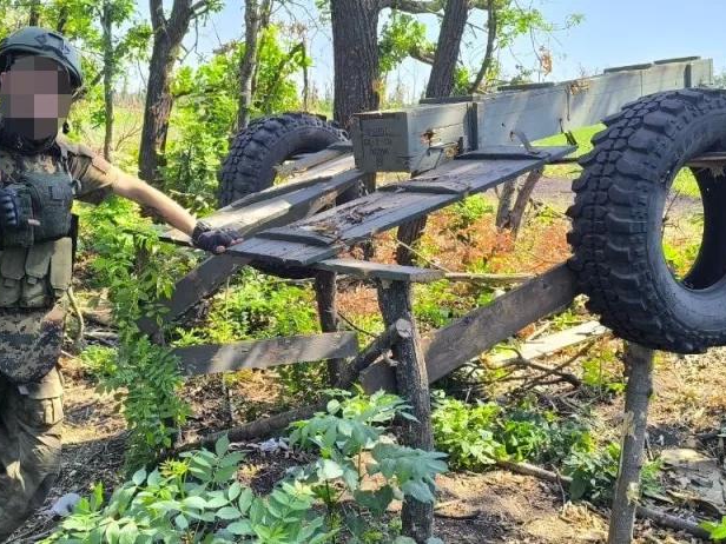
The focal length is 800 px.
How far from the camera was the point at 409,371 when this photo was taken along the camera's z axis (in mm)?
2620

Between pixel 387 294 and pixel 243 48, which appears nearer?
pixel 387 294

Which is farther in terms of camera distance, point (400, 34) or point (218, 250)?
point (400, 34)

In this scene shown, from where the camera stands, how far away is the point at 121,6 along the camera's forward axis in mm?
7700

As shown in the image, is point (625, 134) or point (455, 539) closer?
point (625, 134)

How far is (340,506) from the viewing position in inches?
126

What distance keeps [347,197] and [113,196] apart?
1457mm

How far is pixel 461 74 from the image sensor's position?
8167 mm

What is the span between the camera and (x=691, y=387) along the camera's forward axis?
5.32 meters

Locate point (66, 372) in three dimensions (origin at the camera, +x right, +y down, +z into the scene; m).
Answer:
(-1.98, 0.67, 5.19)

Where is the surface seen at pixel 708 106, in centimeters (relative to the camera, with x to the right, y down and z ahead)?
(129, -62, 309)

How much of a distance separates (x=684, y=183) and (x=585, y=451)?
448 inches

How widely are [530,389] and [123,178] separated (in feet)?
9.77

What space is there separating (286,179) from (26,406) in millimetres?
2375

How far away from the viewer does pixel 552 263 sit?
18.6 feet

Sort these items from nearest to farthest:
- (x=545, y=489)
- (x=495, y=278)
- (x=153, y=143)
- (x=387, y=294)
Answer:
(x=387, y=294) < (x=545, y=489) < (x=495, y=278) < (x=153, y=143)

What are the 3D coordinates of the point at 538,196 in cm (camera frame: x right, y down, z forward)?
(297, -130, 1384)

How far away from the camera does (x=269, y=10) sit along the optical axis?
8.14 metres

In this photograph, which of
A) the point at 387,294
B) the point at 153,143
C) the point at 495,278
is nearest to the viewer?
the point at 387,294

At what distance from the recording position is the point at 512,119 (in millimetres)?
3749

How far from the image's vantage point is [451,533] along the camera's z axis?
3.46 meters

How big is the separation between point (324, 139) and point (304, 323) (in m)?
1.11

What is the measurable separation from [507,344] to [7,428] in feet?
10.1
